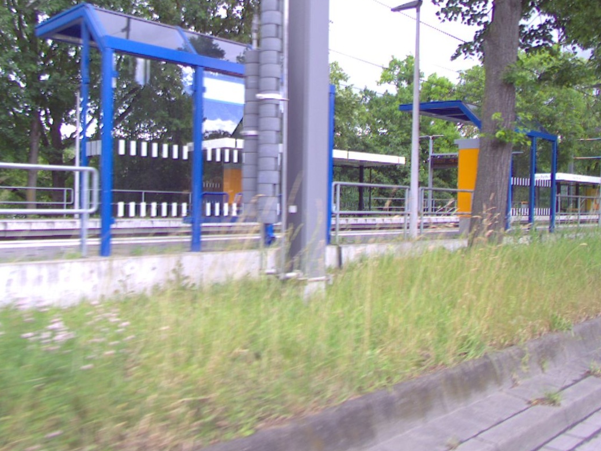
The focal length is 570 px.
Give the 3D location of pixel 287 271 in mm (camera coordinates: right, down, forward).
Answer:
(-138, 430, 5574)

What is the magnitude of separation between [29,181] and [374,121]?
28384 millimetres

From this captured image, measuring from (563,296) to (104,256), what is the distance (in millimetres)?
4598

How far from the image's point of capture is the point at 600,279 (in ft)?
24.1

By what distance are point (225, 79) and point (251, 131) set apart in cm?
168

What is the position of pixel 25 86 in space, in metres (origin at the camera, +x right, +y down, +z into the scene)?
(-8.13, -3.96, 15.99)

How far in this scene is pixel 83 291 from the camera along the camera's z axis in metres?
5.48

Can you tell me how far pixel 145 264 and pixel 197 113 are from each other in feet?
6.11

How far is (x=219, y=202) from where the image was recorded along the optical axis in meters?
7.00

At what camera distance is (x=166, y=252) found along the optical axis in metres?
6.19

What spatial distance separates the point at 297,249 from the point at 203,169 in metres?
1.59

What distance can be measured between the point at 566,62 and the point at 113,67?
7.55m

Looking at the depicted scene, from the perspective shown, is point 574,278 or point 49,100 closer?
point 574,278

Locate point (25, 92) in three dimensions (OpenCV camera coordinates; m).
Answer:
(-8.25, -3.84, 16.18)

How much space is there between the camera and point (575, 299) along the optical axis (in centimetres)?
598

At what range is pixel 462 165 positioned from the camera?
12.2 metres

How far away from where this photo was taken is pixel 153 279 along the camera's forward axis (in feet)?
20.0

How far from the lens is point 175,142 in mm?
6478

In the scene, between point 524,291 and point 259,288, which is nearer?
point 524,291

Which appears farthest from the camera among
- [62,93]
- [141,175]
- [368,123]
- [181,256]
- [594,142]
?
[594,142]

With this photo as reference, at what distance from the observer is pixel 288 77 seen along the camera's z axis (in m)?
5.98

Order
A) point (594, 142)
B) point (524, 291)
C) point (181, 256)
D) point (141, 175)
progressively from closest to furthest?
point (524, 291) → point (181, 256) → point (141, 175) → point (594, 142)

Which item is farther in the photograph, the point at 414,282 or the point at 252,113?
the point at 414,282
